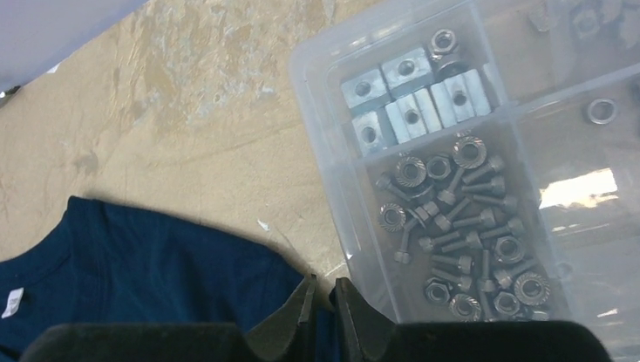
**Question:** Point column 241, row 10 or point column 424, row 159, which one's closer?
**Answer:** Point column 424, row 159

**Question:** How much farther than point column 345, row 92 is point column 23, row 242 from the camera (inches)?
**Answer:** 4.0 in

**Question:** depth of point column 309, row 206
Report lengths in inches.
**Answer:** 7.4 in

